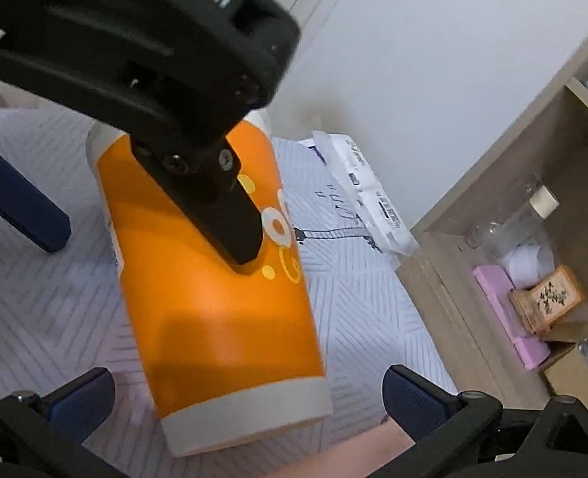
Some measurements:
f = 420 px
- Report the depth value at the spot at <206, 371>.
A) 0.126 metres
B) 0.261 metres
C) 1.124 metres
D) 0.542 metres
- A
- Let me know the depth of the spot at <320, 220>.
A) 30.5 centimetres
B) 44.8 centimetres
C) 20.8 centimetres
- A
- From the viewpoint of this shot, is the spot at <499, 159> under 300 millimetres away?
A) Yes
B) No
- B
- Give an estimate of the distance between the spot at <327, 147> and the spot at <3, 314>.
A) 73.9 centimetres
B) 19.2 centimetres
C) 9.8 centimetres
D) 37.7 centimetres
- A
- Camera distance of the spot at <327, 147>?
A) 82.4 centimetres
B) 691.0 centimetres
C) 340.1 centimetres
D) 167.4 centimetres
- A
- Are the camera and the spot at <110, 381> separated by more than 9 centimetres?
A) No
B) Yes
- B
